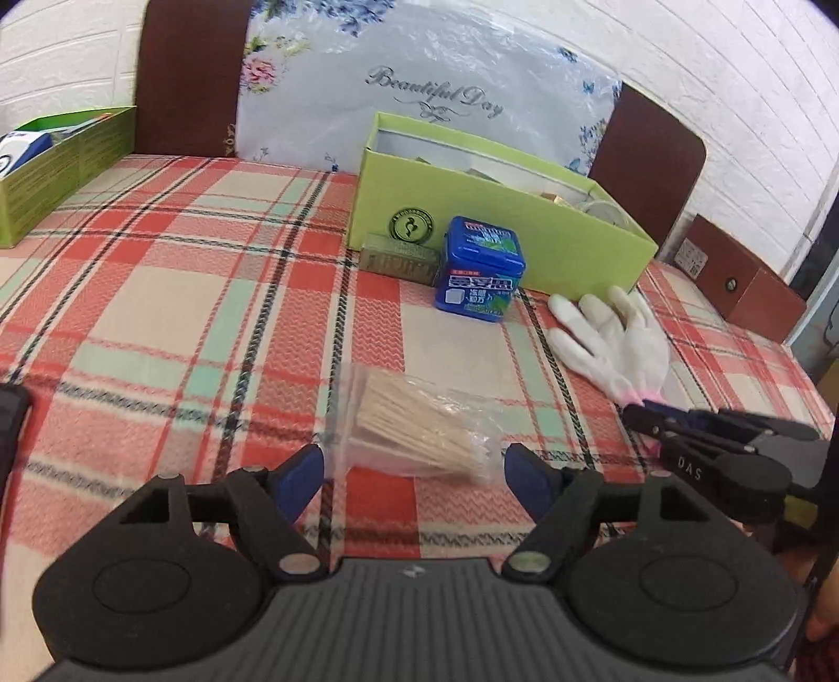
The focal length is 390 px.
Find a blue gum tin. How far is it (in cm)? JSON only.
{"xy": [483, 267], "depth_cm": 25.5}
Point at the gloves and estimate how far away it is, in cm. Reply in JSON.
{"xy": [613, 336], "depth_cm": 29.5}
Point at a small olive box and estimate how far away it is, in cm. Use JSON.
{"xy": [400, 259], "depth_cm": 28.5}
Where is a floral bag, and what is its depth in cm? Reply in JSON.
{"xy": [419, 88], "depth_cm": 38.7}
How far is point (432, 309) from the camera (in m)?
0.281
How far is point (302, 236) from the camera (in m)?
0.305
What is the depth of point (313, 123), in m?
0.406
